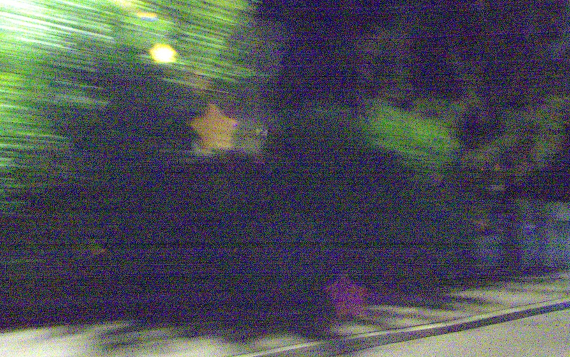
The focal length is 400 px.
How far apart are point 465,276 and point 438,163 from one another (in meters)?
2.17

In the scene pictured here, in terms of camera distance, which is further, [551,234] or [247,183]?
[551,234]

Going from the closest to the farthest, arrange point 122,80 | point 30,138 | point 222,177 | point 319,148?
point 122,80
point 30,138
point 222,177
point 319,148

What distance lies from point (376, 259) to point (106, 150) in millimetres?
4679

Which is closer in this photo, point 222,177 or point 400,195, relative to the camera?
point 222,177

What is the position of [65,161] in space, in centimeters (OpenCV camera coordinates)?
(-258, -18, 486)

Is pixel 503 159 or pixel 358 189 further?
pixel 503 159

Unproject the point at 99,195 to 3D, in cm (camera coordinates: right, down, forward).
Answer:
(-228, 20, 503)

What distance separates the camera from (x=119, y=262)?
510 centimetres

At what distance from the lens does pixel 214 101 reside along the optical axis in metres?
5.40

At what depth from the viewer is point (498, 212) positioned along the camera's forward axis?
1222cm

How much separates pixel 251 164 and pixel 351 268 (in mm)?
2452

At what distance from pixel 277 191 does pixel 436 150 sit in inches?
135

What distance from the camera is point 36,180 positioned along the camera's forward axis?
4.68m

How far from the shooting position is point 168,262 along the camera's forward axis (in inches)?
213

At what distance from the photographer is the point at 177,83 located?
4.72 m

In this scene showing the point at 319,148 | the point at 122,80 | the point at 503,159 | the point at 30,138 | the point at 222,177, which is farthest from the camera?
the point at 503,159

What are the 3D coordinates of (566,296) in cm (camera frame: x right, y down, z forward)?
(473, 190, 658)

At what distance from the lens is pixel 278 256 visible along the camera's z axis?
20.5 ft

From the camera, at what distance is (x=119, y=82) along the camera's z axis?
4.96 meters

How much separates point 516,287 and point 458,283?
3.29 feet

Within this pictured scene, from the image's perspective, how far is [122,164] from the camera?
16.9 feet

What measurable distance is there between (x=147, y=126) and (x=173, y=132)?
12.7 inches
